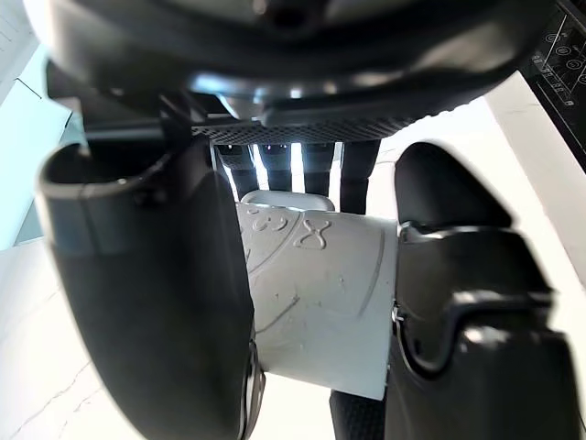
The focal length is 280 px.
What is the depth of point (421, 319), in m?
0.06
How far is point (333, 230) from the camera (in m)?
0.10
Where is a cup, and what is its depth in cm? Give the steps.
Position in the image: (311, 294)
Opposite edges: (303, 381), (319, 210)
Span in the image = √((319 − 303)² + (381 − 210)²) = 172 px
Real span ≈ 5.7 cm
Depth = focal length × real span ÷ span in the image = 280 × 5.7 ÷ 172 = 9.3 cm
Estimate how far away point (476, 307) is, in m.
0.04
